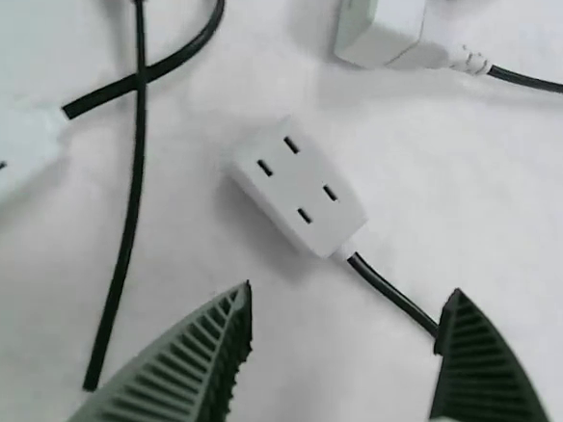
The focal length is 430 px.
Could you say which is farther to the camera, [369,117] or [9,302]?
[369,117]

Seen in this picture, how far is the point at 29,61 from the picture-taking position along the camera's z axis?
165mm

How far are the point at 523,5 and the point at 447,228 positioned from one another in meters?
0.113

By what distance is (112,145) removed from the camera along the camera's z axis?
17.1 cm

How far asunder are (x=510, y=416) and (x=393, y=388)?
112 millimetres

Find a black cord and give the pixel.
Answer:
[133, 209]

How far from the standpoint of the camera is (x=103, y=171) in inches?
6.70

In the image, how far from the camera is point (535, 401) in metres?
0.088

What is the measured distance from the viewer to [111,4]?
0.171 metres

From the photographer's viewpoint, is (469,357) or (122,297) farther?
(122,297)

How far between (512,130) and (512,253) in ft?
0.189

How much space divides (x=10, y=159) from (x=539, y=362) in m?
0.242

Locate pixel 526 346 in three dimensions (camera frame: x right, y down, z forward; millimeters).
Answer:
(115, 64, 205)

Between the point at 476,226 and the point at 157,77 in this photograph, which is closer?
the point at 157,77

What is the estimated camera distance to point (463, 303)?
121 mm

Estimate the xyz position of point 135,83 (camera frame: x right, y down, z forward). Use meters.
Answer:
(-0.057, -0.050, 0.170)

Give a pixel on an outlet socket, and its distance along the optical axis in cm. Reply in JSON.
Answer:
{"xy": [300, 186], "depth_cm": 16.6}

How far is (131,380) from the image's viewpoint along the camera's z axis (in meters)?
0.087

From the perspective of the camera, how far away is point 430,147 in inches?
7.80
